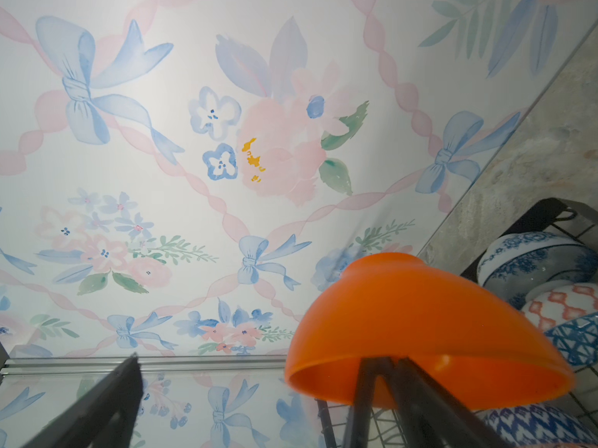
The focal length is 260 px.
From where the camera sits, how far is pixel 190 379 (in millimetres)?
722

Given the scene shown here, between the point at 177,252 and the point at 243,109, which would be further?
the point at 177,252

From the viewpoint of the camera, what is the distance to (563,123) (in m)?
0.411

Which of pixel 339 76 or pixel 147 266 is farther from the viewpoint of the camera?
pixel 147 266

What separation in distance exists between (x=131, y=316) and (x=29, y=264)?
0.233m

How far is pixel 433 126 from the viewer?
17.85 inches

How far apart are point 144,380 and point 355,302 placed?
0.820 metres

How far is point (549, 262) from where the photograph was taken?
1.278ft

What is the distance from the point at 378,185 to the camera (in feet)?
1.656

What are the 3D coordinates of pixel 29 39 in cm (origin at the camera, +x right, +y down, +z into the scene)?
(-32.1, -20.7, 27.1)

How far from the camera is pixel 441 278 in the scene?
12.1cm

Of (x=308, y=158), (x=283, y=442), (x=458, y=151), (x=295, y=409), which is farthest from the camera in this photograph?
(x=295, y=409)

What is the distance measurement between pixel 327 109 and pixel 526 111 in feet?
1.072

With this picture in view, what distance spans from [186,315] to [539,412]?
0.633 metres

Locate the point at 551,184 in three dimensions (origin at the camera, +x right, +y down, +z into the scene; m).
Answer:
(0.354, -0.053, 0.416)

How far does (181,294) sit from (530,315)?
59.7 cm

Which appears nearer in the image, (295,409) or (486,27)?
(486,27)

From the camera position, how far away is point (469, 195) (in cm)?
52.3

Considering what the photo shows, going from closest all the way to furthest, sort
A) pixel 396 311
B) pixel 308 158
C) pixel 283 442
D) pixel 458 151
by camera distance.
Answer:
pixel 396 311, pixel 308 158, pixel 458 151, pixel 283 442

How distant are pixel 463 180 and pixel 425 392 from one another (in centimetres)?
53.3

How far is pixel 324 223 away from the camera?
0.535 meters

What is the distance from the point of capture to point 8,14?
255 mm

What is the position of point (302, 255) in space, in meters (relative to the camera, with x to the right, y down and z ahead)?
(0.002, 0.067, 0.581)
